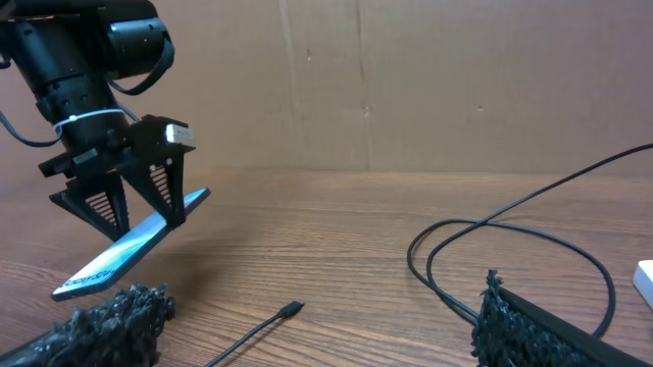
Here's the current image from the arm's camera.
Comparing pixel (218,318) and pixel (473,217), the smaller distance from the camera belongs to pixel (218,318).
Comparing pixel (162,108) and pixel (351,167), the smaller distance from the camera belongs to pixel (351,167).
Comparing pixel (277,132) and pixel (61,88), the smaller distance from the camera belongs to pixel (61,88).
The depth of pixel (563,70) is 0.49 m.
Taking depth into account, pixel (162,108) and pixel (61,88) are 0.54 m apart.
